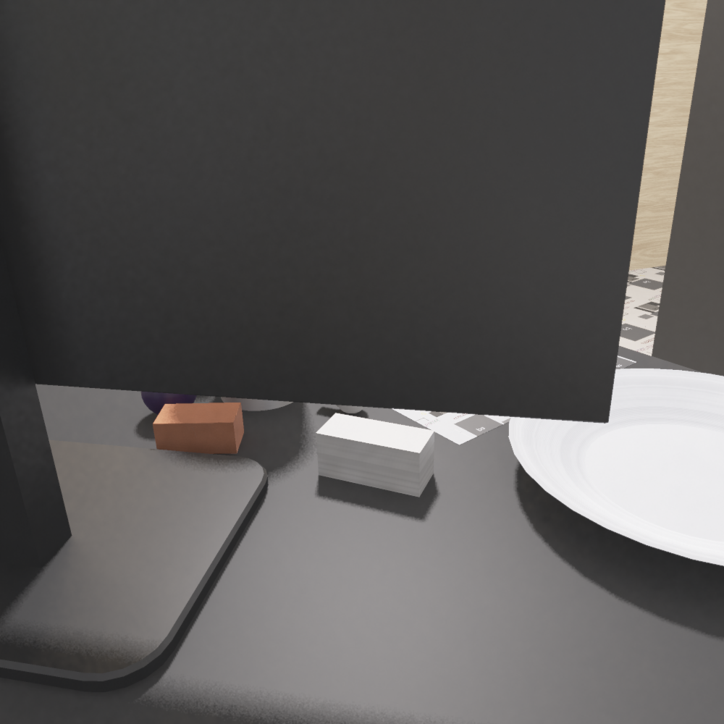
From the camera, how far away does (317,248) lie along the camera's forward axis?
25.8cm

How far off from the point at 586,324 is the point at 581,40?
0.097 metres

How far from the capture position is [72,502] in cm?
37.1

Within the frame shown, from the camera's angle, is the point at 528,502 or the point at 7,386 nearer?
the point at 7,386

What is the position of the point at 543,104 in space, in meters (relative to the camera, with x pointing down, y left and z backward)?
(-0.086, -0.061, -0.222)

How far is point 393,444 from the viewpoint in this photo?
38.1 centimetres

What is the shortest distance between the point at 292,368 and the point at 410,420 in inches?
8.04

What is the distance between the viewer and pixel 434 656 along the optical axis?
0.913 feet

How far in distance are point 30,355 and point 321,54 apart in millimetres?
189

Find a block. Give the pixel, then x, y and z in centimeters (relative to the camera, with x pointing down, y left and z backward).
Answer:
(376, 453), at (5.3, -0.8, -38.5)

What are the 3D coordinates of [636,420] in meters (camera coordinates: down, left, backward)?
(0.040, -0.186, -0.450)

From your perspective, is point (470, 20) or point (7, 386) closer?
point (470, 20)

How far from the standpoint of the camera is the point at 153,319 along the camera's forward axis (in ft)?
0.935

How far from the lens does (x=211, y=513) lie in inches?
14.09

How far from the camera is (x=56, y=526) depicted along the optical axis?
0.331m

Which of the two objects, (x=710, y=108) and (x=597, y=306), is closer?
(x=597, y=306)

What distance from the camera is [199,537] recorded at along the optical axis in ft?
1.113

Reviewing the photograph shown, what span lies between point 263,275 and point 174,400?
227 mm
